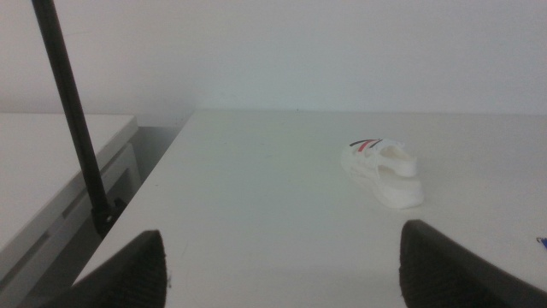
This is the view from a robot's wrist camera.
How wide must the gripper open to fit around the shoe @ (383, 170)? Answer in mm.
57

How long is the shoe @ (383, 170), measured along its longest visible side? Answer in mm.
102

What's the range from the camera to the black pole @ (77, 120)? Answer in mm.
427

